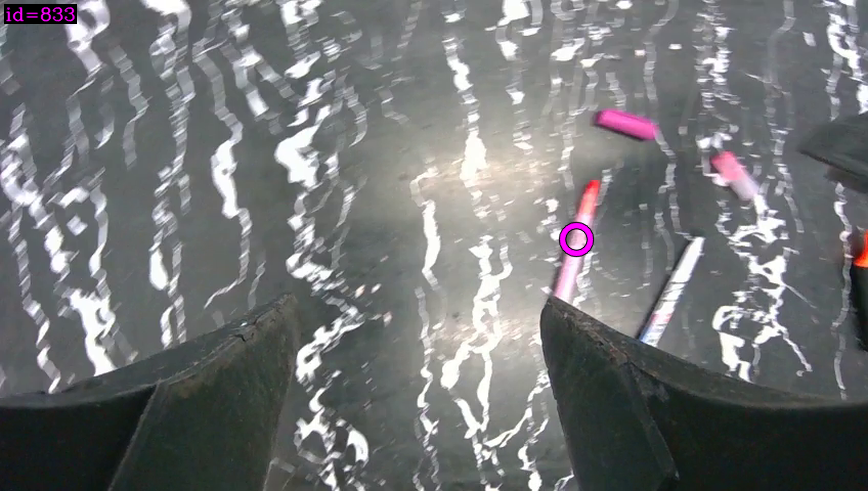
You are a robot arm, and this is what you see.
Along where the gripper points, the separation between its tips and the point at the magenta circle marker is 134 mm.
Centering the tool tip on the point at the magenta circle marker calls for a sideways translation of 114 mm right.
